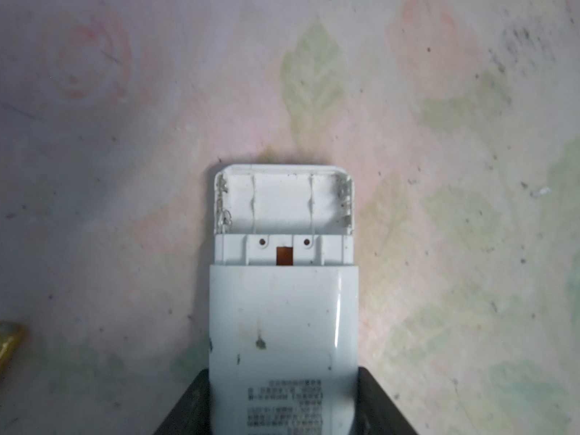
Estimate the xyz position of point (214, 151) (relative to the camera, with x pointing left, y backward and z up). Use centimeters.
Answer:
(3.2, -10.2, 2.5)

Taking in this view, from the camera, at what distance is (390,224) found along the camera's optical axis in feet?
0.366

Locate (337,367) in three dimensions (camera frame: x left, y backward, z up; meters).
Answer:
(-0.016, -0.080, -0.048)

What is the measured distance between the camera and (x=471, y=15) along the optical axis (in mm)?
128

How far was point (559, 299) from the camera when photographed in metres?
0.122

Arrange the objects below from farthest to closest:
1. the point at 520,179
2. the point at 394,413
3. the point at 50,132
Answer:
the point at 520,179 → the point at 50,132 → the point at 394,413

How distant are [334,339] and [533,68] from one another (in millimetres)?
158

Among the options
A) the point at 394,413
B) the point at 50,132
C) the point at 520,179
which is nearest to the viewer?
the point at 394,413

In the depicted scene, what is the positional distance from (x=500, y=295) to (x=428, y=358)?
0.046 m

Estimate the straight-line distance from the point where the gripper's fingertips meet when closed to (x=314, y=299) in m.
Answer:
0.035

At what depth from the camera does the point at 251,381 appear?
78 millimetres

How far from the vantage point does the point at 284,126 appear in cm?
10.8

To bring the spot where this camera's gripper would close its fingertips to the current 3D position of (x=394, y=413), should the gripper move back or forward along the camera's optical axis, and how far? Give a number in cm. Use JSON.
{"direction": "back", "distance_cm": 2.3}

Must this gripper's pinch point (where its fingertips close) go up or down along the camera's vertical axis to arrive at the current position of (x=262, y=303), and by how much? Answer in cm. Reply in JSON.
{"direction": "up", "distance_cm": 3.1}

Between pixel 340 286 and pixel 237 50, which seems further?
pixel 237 50

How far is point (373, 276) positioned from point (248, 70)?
3.91 inches

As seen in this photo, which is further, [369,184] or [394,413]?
[369,184]

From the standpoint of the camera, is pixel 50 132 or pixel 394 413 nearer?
pixel 394 413

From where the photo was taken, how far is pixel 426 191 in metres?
0.116

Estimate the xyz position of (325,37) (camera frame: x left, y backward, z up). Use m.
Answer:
(-0.015, -0.115, 0.074)

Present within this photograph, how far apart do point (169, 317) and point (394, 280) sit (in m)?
0.097

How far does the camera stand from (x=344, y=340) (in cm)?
8.2

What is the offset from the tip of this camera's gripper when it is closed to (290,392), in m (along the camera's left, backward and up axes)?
(-0.004, 0.011, 0.003)

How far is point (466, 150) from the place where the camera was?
0.398ft

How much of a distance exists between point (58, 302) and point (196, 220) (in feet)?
0.193

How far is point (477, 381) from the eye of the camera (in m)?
0.111

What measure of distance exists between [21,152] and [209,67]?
0.078 metres
